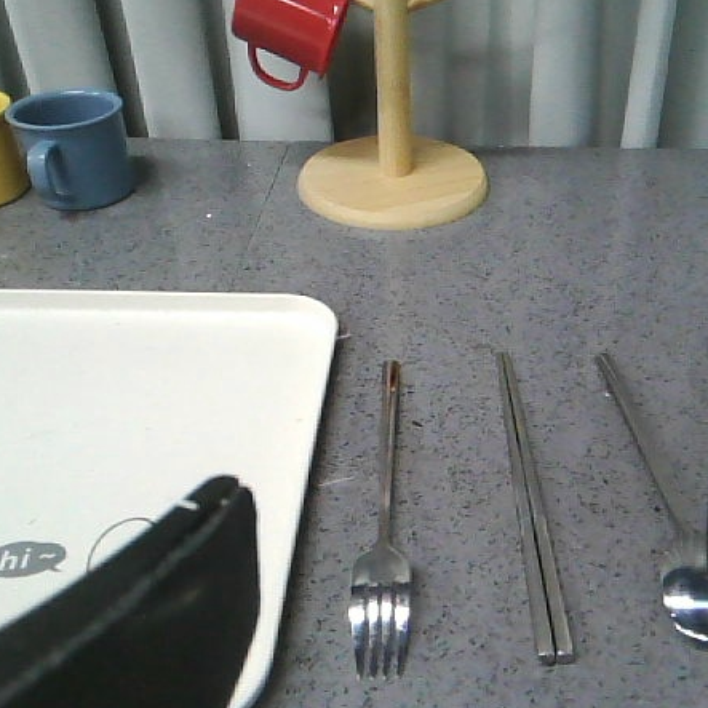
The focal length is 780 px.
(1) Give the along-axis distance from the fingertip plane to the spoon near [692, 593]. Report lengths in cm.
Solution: I'd say 16.8 cm.
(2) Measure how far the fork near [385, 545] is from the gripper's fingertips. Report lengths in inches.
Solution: Around 9.4 in, I'd say.
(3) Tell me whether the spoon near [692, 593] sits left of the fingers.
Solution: Nope.
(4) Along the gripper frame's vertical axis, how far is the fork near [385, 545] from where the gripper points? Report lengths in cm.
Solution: The gripper should go 14.4 cm down.
